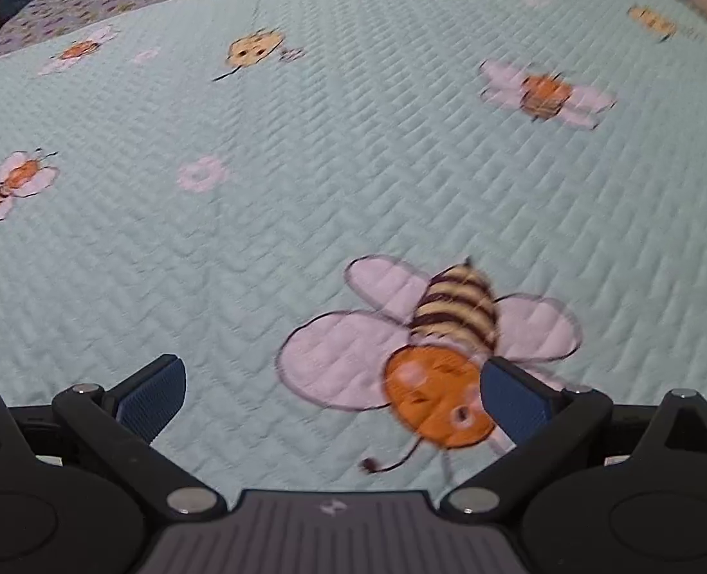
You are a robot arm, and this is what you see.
> The point at (46, 440) is it farther from camera than the large bee located at (431, 349)? Yes or no?
no
> The point at (235, 25) is it farther from camera than the point at (210, 563)? Yes or no?
yes
> The point at (119, 524) is it farther from camera than the point at (60, 352)? Yes or no?
no
> The point at (276, 232) is it farther from camera than the point at (369, 415)? Yes or no?
yes
> Distance of the large bee located at (431, 349) relative to the point at (119, 524)?
approx. 235mm
